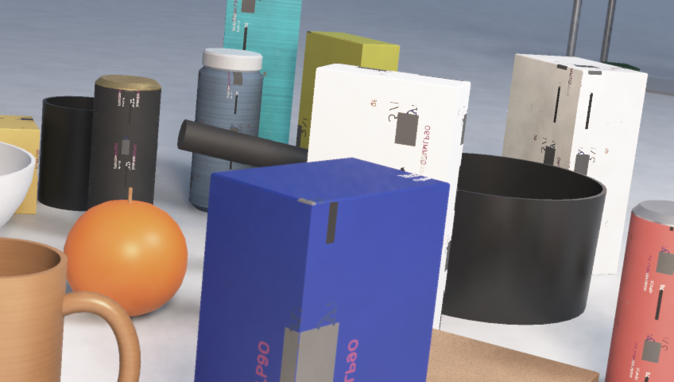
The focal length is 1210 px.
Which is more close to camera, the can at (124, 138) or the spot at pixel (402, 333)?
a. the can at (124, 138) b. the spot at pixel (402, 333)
b

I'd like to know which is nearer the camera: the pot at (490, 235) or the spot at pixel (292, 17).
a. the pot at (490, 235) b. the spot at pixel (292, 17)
a

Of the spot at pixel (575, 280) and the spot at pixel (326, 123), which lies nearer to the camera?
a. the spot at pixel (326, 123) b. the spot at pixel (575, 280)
a

